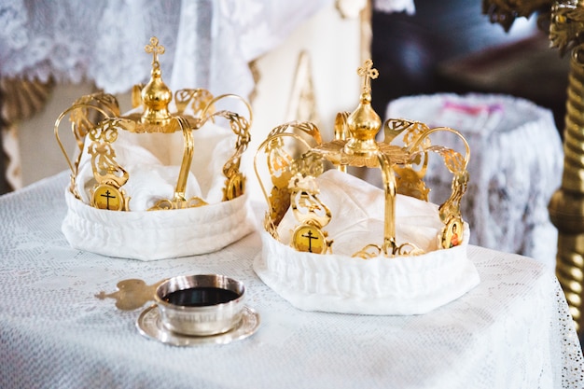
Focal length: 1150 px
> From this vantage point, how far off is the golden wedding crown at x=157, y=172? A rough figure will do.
48 inches.
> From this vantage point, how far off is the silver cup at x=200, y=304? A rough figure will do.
41 inches.
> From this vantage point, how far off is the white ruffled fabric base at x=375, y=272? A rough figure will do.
42 inches.
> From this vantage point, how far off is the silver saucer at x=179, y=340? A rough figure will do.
40 inches.
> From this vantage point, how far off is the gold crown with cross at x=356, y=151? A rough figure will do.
44 inches.
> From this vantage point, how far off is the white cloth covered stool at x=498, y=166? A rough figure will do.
85 inches.
